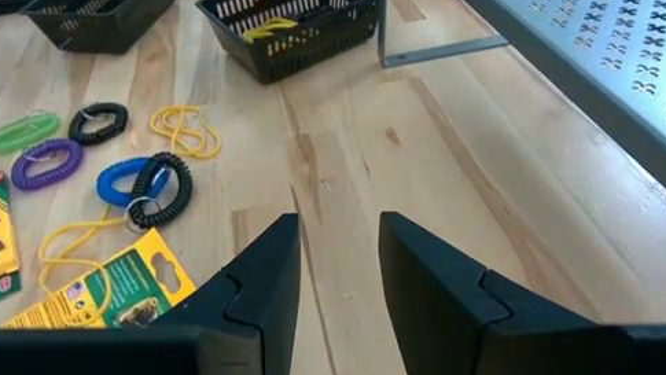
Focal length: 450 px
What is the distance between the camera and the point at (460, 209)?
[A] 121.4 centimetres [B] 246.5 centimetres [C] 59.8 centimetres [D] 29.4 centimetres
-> [D] 29.4 centimetres
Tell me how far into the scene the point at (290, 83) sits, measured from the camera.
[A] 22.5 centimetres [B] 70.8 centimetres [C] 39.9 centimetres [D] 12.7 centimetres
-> [C] 39.9 centimetres
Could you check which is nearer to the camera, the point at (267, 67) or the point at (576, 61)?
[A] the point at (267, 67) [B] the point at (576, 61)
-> [B] the point at (576, 61)
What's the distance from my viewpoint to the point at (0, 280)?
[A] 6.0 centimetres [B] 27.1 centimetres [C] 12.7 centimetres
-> [B] 27.1 centimetres
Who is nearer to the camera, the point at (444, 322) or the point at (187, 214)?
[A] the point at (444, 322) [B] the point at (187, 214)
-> [A] the point at (444, 322)
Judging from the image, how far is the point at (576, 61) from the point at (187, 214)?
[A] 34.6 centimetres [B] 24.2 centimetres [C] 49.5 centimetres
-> [B] 24.2 centimetres
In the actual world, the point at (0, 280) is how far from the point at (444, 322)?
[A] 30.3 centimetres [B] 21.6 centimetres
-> [A] 30.3 centimetres
